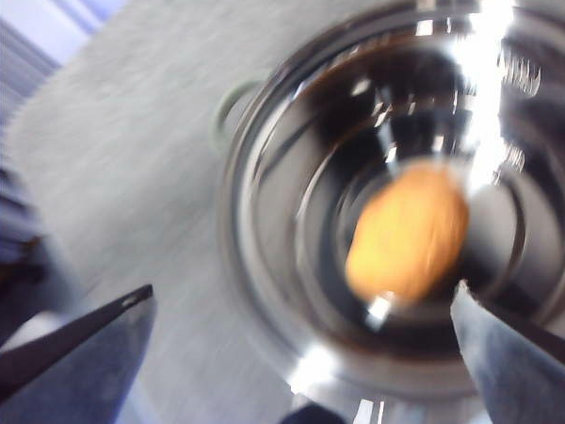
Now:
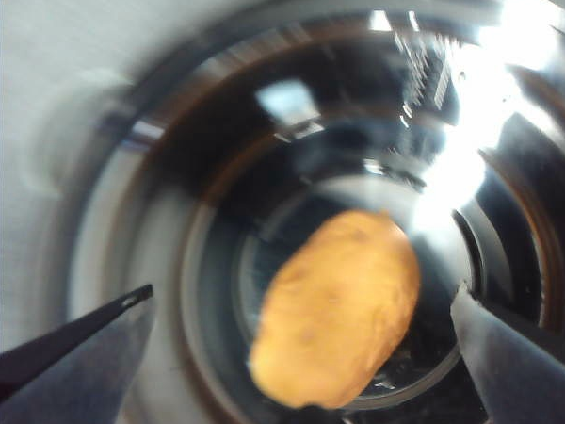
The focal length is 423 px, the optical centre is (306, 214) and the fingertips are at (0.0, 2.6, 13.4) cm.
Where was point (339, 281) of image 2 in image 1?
[408, 211]
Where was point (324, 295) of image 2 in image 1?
[397, 220]
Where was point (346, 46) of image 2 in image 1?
[405, 50]
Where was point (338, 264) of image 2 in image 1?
[407, 203]
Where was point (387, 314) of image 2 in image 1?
[441, 231]
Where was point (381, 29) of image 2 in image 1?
[425, 34]
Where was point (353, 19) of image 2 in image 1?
[405, 29]
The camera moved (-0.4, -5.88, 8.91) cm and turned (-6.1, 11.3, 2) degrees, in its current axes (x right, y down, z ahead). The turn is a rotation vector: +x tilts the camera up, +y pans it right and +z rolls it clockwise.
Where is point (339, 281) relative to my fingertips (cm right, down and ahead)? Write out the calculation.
Same point in image 1: (408, 211)
Lens distortion: small
Corrected for the turn = (408, 211) rotated by (6.1, -11.3, -2) degrees = (322, 164)
Disparity in y = 164 - 281 = -117 px
Pixels from centre = 164 - 214 = -50 px
Depth = (focal length * move down - pixels from centre * move ahead) / disparity = (423 * (-5.88) - (-50) * 8.91) / (-117) = (-2487.24 - (-445.5)) / (-117) = -2041.74 / (-117) = 17.5 cm
Right of the camera = (x - centre x) * depth / focal length = (339 - 306) * 17.5 / 423 = 1.4 cm
Down from the camera = (y - centre y) * depth / focal length = (281 - 214) * 17.5 / 423 = 2.8 cm
Offset = (right, down, depth) - fingertips = (1.4, 2.8, 17.5) - (0.0, 2.6, 13.4) = (1.4, 0.2, 4.1) cm
Would the fingertips close on that exact spot? no
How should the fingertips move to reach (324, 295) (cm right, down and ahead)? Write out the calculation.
Same point in image 1: (397, 220)
Lens distortion: small
Corrected for the turn = (397, 220) rotated by (6.1, -11.3, -2) degrees = (312, 173)
Disparity in y = 173 - 295 = -122 px
Pixels from centre = 173 - 214 = -41 px
Depth = (focal length * move down - pixels from centre * move ahead) / disparity = (423 * (-5.88) - (-41) * 8.91) / (-122) = (-2487.24 - (-365.31)) / (-122) = -2121.93 / (-122) = 17.4 cm
Right of the camera = (x - centre x) * depth / focal length = (324 - 306) * 17.4 / 423 = 0.7 cm
Down from the camera = (y - centre y) * depth / focal length = (295 - 214) * 17.4 / 423 = 3.3 cm
Offset = (right, down, depth) - fingertips = (0.7, 3.3, 17.4) - (0.0, 2.6, 13.4) = (0.7, 0.7, 4.0) cm
Would the fingertips close on that exact spot? no
